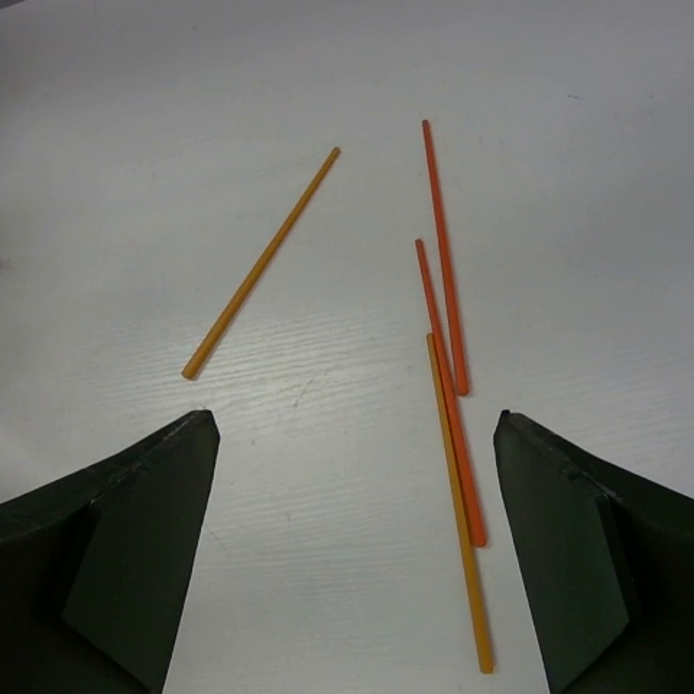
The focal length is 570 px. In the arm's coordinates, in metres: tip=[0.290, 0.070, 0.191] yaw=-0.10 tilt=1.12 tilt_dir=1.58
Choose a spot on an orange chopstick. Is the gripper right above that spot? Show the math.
Orange chopstick: at (467, 483)
Where the gripper would land: (432, 460)
Gap right in the image ≈ 0.019 m
Gap up in the image ≈ -0.013 m
Image right, in the arm's axes = (cos(yaw), sin(yaw)) = (cos(-0.10), sin(-0.10)) = (0.995, -0.100)
Image up, in the arm's axes = (-sin(yaw), cos(yaw)) = (0.100, 0.995)
Move = gap right × image right + gap up × image up = 0.019 × (0.995, -0.100) + (-0.013) × (0.100, 0.995) = (0.018, -0.015) m
Goal = tip + move = (0.290, 0.070) + (0.018, -0.015) = (0.308, 0.055) m
Distance to move = √(0.018² + (-0.015)²) = 0.023 m
Lined up (within 0.02 m)? 0.023 ≥ 0.02, so no
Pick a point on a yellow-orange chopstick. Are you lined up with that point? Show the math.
Yellow-orange chopstick: at (204, 350)
Where the gripper would land: (432, 460)
Gap right in the image ≈ -0.147 m
Gap up in the image ≈ 0.075 m
Image right, in the arm's axes = (cos(yaw), sin(yaw)) = (cos(-0.10), sin(-0.10)) = (0.995, -0.100)
Image up, in the arm's axes = (-sin(yaw), cos(yaw)) = (0.100, 0.995)
Move = gap right × image right + gap up × image up = -0.147 × (0.995, -0.100) + 0.075 × (0.100, 0.995) = (-0.139, 0.089) m
Goal = tip + move = (0.290, 0.070) + (-0.139, 0.089) = (0.151, 0.159) m
Distance to move = √((-0.139)² + 0.089²) = 0.165 m
Lined up (within 0.02 m)? 0.165 ≥ 0.02, so no
